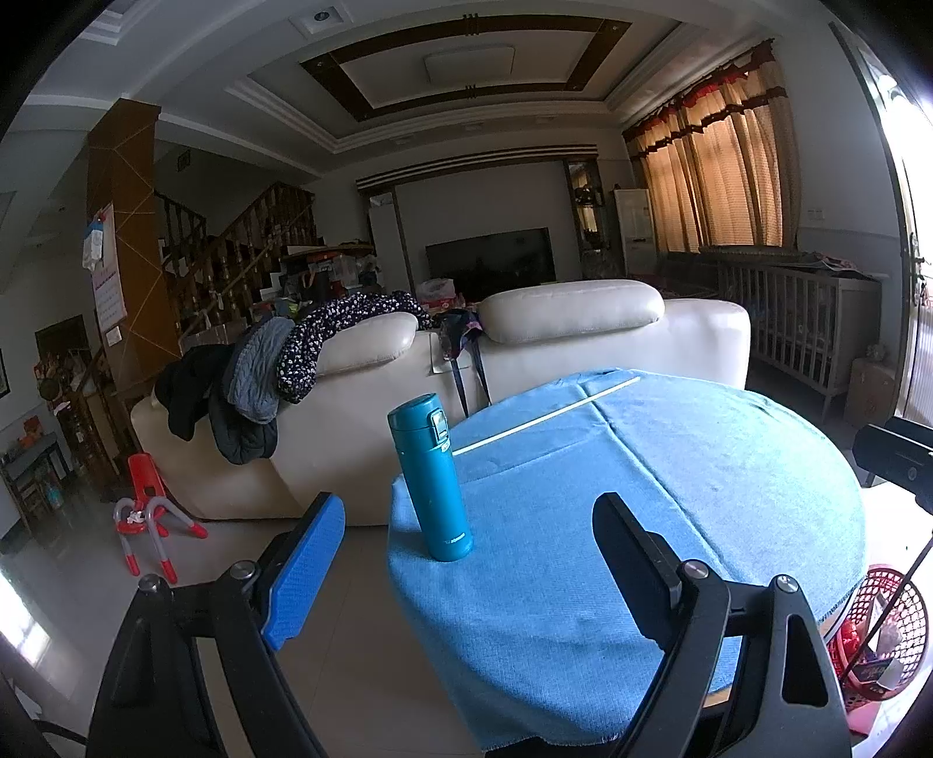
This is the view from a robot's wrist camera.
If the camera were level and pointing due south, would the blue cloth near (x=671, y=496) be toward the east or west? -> west
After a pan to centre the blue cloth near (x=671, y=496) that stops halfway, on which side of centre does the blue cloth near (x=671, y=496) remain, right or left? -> right
